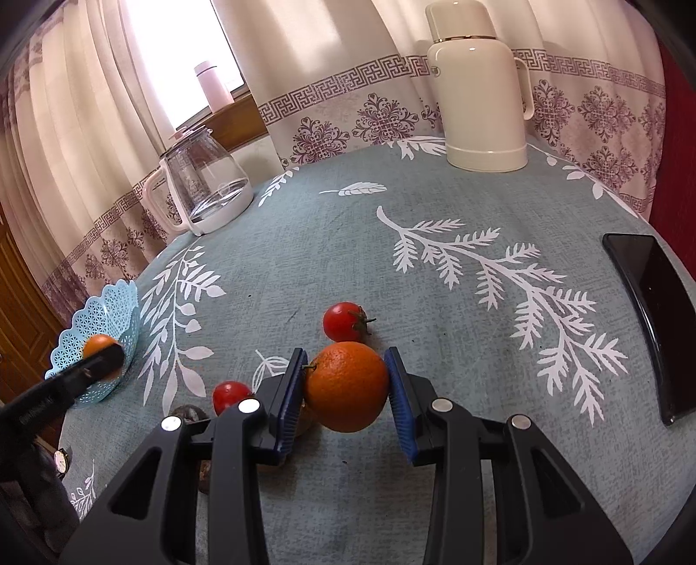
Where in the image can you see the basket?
(108, 317)

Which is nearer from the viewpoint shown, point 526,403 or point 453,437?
point 453,437

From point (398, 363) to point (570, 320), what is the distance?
0.401 feet

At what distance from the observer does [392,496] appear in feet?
0.315

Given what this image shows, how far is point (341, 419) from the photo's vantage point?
3.61 inches

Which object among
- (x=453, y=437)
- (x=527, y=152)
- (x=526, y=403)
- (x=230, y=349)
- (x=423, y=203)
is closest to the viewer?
(x=453, y=437)

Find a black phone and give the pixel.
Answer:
(653, 321)

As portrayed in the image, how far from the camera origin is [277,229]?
33.2cm

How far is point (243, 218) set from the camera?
419 mm

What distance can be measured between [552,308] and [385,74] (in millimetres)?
514

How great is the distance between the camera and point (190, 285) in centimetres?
31.4

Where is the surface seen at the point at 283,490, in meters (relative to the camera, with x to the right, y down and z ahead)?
(-0.033, 0.110, 0.110)

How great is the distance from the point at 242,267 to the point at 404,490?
275mm

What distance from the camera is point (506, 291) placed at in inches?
6.23

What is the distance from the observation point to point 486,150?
0.274 m

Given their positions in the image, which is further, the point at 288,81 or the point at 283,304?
the point at 288,81

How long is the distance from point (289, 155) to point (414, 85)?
310mm

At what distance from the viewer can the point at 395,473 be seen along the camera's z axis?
0.344ft

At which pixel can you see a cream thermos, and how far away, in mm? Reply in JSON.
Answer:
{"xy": [478, 87], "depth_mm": 222}

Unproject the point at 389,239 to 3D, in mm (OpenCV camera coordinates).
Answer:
(40, -43, 240)
